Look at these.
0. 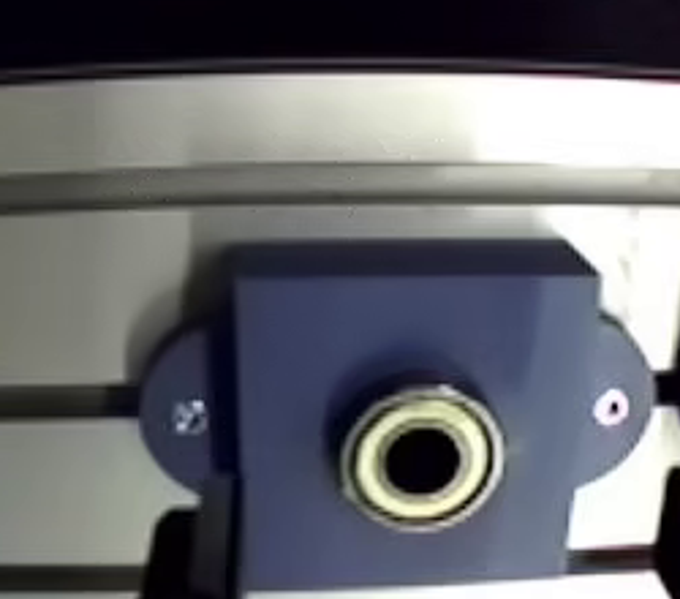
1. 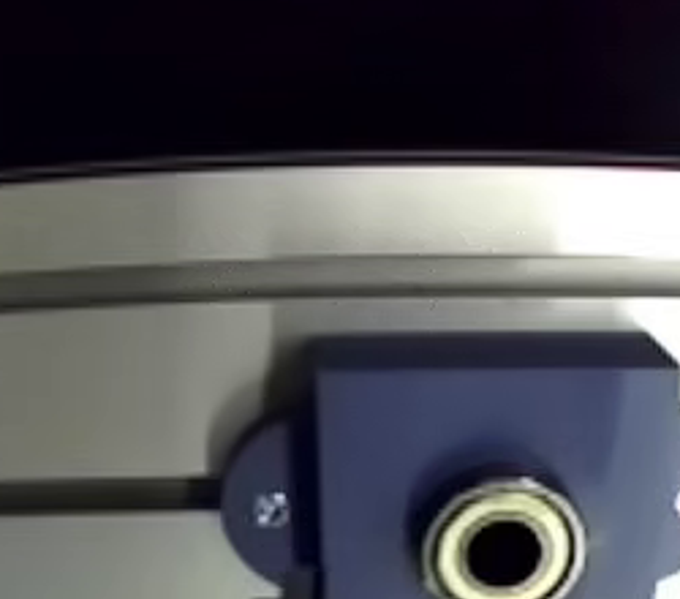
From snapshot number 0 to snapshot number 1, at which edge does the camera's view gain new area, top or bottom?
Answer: top
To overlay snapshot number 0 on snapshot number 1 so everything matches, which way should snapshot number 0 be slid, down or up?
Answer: down
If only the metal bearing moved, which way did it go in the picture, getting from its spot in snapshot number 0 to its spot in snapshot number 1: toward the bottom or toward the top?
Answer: toward the bottom
